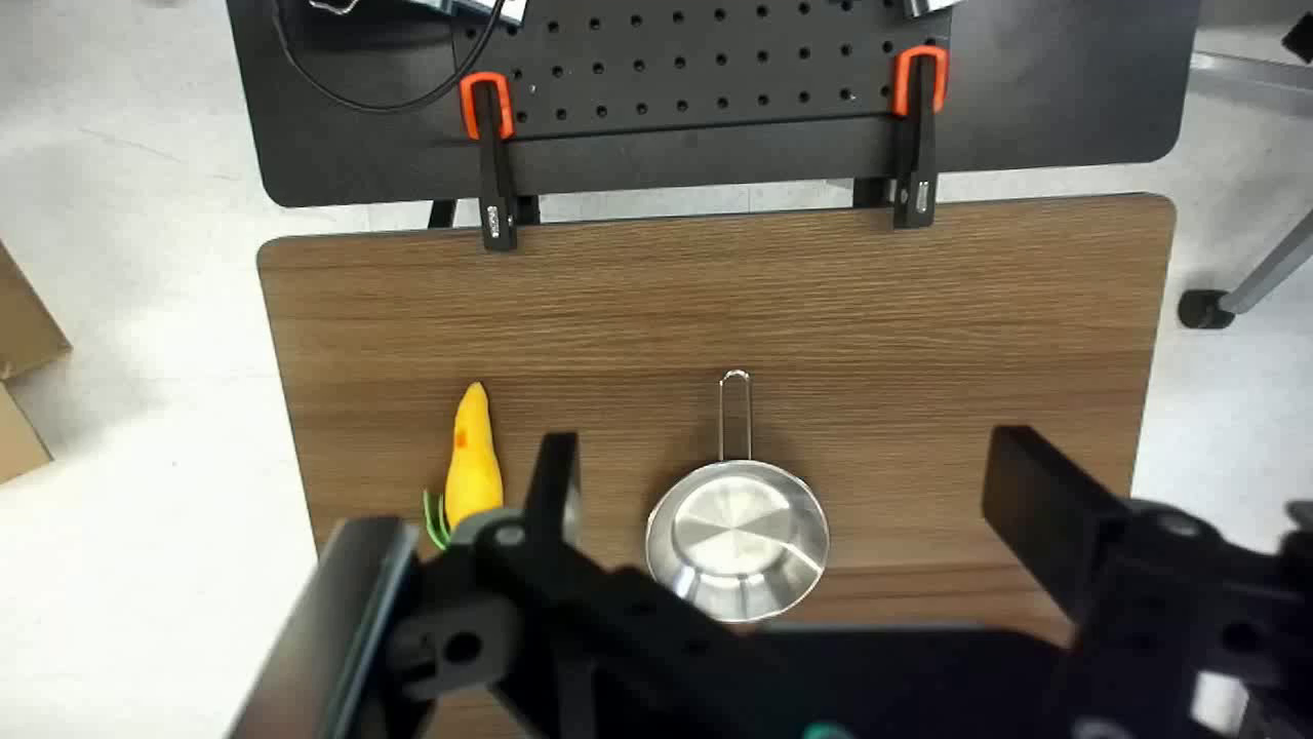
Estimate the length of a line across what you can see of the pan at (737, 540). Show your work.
Actual size ≈ 12.0 cm
Opposite edges: (688, 473), (829, 546)
Apparent size = √((829 − 688)² + (546 − 473)²) = 159 px
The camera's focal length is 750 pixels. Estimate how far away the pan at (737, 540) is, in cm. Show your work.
Distance from the camera = focal length × actual size ÷ apparent size = 750 × 12.0 ÷ 159 = 56.6 cm
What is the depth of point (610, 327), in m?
0.533
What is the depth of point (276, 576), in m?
1.431
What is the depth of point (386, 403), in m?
0.556
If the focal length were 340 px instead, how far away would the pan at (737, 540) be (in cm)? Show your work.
Distance from the camera = focal length × actual size ÷ apparent size = 340 × 12.0 ÷ 159 = 25.7 cm
